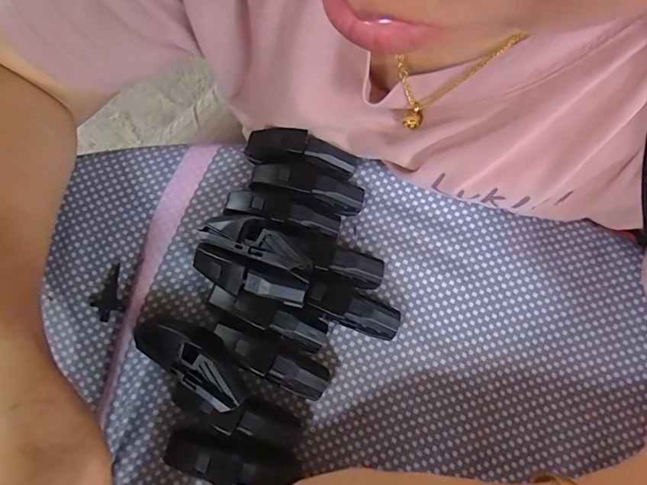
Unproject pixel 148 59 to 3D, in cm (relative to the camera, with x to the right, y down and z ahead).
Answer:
(-10.8, -11.3, 26.9)

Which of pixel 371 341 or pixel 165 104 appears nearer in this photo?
pixel 371 341

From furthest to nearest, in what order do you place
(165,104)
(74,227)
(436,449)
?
(165,104)
(74,227)
(436,449)

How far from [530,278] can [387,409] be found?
122 mm

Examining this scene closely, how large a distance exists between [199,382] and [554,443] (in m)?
0.205

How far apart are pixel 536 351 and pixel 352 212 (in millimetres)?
141

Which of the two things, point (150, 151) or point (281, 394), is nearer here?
point (281, 394)

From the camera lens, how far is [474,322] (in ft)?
0.887

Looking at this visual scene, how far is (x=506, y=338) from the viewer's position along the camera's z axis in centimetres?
26.9

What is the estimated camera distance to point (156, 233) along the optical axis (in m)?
0.277

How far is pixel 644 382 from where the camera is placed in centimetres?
26.2

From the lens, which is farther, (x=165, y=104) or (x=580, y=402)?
(x=165, y=104)

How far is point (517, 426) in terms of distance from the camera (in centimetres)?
25.5

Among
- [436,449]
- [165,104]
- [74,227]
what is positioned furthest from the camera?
[165,104]

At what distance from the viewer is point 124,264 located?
274 mm

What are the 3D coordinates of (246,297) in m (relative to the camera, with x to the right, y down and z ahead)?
(-0.044, 0.031, 0.249)

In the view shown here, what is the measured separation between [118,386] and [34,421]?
6.0 cm

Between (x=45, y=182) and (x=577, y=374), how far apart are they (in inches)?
13.43

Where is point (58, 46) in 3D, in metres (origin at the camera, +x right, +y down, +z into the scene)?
(-0.153, -0.113, 0.252)

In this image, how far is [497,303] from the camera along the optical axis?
0.898ft

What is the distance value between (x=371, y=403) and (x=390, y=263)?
0.085 m

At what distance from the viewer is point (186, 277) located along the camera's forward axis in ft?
0.896

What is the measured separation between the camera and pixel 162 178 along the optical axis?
0.290 m
